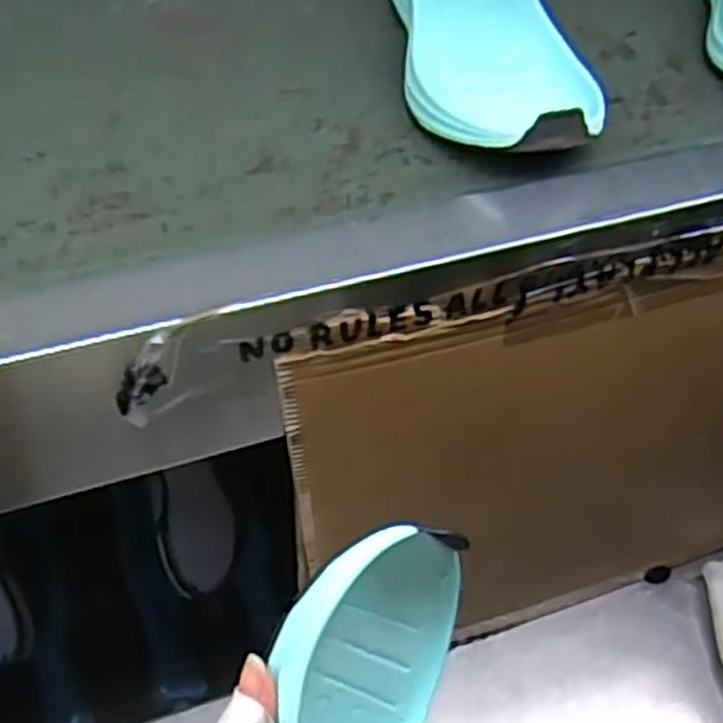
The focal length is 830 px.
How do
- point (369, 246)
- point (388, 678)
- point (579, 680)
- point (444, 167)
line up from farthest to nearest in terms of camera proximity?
point (579, 680) → point (444, 167) → point (369, 246) → point (388, 678)

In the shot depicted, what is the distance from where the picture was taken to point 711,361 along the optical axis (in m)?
0.65

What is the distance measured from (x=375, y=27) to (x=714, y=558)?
1.713 feet

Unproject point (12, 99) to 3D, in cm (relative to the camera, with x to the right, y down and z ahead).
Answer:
(-17.5, -12.7, 46.1)

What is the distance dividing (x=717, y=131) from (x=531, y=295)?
142mm

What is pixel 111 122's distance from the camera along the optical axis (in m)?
0.45

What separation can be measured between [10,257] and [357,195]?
0.16 m

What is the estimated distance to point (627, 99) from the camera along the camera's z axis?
18.73 inches

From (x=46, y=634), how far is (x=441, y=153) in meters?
0.55

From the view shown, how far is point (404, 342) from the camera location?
1.296ft

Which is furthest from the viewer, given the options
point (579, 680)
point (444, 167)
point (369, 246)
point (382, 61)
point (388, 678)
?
point (579, 680)

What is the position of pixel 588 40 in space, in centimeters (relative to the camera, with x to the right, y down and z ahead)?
(13.1, -17.8, 51.5)

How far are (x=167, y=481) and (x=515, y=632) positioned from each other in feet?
1.14

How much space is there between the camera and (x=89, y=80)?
475 mm

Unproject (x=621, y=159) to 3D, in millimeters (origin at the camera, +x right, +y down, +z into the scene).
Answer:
(132, -98, 442)

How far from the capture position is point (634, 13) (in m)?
0.54

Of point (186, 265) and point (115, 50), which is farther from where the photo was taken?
point (115, 50)

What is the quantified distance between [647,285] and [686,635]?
40.5cm

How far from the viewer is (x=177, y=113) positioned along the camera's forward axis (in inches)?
18.00

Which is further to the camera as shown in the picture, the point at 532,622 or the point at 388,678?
the point at 532,622

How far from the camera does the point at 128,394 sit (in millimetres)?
368

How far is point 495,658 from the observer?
2.219 feet

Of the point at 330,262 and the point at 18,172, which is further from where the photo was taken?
the point at 18,172
